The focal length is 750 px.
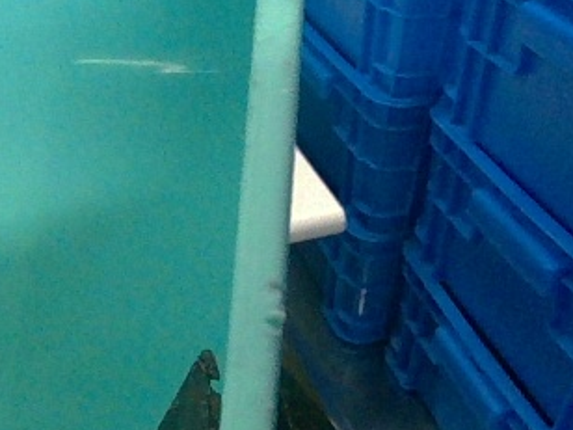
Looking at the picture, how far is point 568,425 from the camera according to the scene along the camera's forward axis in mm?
579

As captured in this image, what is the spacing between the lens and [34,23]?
0.17m

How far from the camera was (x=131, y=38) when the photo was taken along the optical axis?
17.1cm

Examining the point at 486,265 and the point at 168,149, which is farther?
the point at 486,265

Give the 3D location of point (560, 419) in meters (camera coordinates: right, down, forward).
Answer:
(0.200, 0.152, 0.584)

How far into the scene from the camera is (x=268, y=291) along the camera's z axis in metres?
0.07

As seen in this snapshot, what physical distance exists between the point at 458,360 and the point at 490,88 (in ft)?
0.77

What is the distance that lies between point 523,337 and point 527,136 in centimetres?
15.7

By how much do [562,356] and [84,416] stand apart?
0.48m

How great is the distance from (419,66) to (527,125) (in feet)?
0.41

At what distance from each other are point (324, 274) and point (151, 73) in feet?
2.24

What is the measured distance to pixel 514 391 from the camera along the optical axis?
2.045ft

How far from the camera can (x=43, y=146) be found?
0.17m

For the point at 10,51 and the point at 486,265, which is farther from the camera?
the point at 486,265

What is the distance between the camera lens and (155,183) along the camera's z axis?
16.4cm

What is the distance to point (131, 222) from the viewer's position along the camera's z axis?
0.531ft

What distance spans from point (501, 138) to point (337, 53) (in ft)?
0.70

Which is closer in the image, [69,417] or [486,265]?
[69,417]

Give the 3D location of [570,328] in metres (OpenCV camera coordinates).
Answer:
(0.194, 0.079, 0.550)

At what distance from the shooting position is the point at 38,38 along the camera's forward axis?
0.560 ft

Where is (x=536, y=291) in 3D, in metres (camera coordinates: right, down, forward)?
(0.177, 0.055, 0.568)
